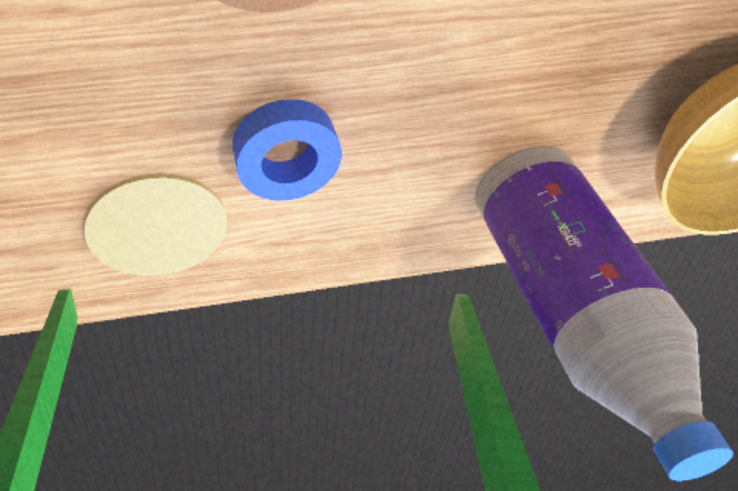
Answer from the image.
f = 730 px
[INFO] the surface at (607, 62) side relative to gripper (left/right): right
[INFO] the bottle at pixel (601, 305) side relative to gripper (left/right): right
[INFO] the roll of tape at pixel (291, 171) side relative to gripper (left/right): right
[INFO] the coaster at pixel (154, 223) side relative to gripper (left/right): left
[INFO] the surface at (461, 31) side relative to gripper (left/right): right
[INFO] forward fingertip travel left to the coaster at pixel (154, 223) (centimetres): 21.9
